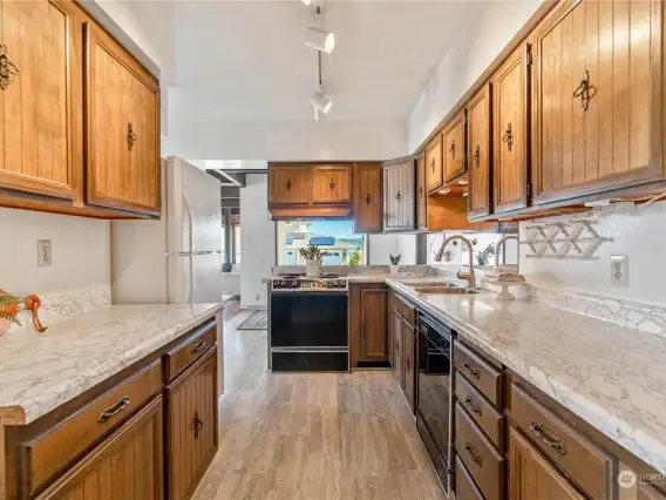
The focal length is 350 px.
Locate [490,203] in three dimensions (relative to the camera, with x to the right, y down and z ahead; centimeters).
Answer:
(90, -26, 200)

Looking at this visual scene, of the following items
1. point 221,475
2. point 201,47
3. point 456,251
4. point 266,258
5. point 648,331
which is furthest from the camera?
point 266,258

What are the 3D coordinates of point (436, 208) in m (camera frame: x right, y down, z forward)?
(0.95, -0.38, 3.19)

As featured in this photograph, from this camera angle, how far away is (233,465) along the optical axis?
82.2 inches

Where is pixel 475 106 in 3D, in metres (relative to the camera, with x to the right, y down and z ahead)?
(0.88, -0.89, 2.17)

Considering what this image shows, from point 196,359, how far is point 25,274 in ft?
2.78

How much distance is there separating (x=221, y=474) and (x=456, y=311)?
1623 millimetres

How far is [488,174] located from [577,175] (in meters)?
0.74

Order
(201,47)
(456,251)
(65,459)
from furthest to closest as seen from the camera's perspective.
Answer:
(456,251) > (201,47) > (65,459)

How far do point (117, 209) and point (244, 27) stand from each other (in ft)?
5.52

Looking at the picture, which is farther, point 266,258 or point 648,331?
point 266,258

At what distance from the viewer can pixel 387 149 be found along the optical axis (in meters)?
4.35

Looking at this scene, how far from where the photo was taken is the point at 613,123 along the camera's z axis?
1.11 metres

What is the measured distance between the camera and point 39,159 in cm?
124

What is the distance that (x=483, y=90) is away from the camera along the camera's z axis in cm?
204

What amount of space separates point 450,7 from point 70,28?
220cm

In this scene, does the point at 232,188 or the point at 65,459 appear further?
the point at 232,188

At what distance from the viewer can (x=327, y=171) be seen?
13.9 feet

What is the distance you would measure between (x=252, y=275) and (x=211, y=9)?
5.42 m

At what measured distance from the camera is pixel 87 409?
3.21 ft

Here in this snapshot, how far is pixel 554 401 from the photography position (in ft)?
3.07

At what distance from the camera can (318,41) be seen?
2316mm
